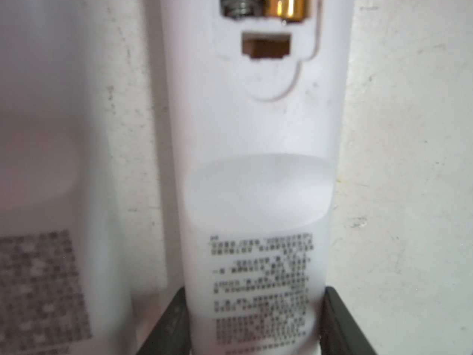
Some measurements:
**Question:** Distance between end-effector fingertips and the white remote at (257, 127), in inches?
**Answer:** 2.6 in

